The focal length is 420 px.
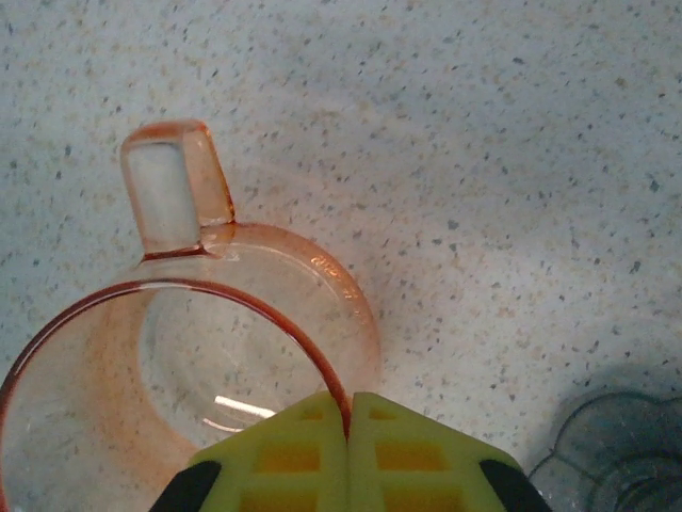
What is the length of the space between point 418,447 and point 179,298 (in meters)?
0.137

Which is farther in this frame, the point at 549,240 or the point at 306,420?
the point at 549,240

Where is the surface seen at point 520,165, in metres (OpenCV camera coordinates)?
(0.071, -0.037, 0.165)

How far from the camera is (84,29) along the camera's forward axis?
182 millimetres

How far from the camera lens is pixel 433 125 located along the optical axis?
6.60 inches

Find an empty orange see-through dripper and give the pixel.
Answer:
[176,187]

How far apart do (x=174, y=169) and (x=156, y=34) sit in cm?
10.4

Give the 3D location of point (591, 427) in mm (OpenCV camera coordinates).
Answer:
(98, 65, 162)

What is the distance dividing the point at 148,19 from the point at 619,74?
195 millimetres

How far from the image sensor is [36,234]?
0.185m

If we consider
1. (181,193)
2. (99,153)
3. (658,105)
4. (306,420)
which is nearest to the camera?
(306,420)

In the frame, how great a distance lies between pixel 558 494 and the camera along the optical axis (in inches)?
6.45

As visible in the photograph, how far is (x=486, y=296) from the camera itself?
16.6cm

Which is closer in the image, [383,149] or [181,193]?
[181,193]

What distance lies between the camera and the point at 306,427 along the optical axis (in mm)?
74

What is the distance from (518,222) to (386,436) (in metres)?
0.121

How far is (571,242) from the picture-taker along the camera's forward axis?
163 millimetres

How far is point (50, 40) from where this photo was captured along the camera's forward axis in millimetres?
184
